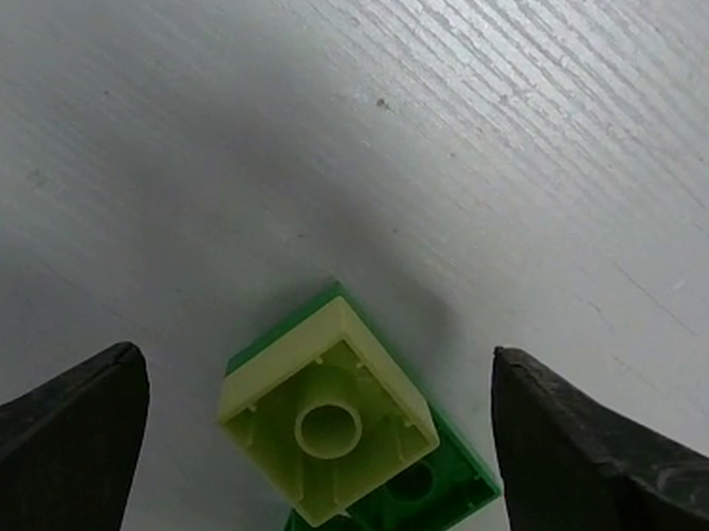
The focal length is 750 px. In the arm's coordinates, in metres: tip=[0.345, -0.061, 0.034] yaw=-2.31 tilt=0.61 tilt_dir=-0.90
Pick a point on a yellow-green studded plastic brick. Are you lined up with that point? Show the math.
Yellow-green studded plastic brick: pixel (321, 406)
Where the gripper would land if lowered straight down: (315, 363)
Offset right in the picture ≈ 0.001 m
Offset up in the picture ≈ -0.009 m
Picture right, in the arm's axes = (cos(yaw), sin(yaw)) = (cos(-2.31), sin(-2.31)) = (-0.674, -0.739)
Picture up, in the arm's axes = (-sin(yaw), cos(yaw)) = (0.739, -0.674)
Move = offset right × picture right + offset up × picture up = 0.001 × (-0.674, -0.739) + (-0.009) × (0.739, -0.674) = (-0.007, 0.005) m
New position = tip + move = (0.345, -0.061) + (-0.007, 0.005) = (0.338, -0.056) m
Distance to move = √((-0.007)² + 0.005²) = 0.009 m
Lined up (within 0.02 m)? 0.009 < 0.02, so yes
